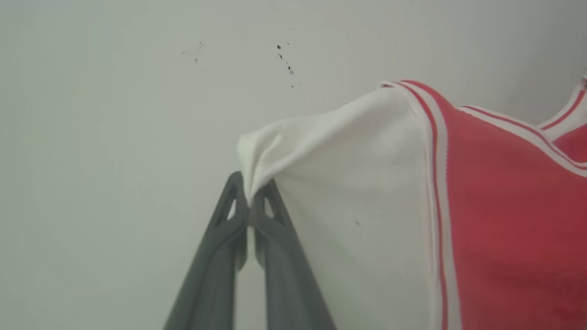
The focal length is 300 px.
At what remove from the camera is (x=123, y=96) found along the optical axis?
0.271 meters

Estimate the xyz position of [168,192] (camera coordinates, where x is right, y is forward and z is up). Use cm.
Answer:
(-12.7, 29.0, -2.8)

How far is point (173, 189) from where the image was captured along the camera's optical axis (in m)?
0.291

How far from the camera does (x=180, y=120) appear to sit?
0.289 metres

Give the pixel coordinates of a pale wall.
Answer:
(60,101)

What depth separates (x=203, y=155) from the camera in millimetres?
296

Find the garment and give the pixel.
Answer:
(514, 221)

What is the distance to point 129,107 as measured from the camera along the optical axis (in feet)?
0.899

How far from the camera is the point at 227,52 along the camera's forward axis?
0.975 feet

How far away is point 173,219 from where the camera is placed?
293 millimetres

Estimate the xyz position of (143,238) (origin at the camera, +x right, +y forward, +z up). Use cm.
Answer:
(-15.2, 28.8, -7.5)

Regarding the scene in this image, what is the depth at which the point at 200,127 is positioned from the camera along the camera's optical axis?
0.965 feet
